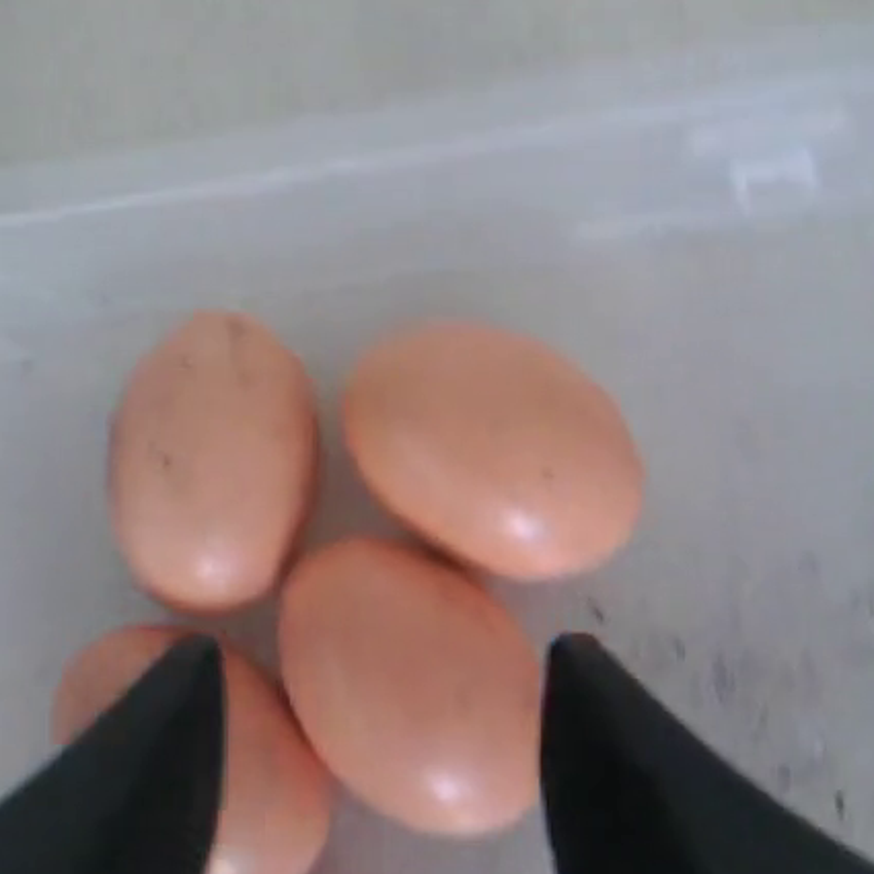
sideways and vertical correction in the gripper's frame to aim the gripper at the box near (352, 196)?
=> Left 6 millimeters / up 44 millimeters.
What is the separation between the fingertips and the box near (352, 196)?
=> 129 millimeters.
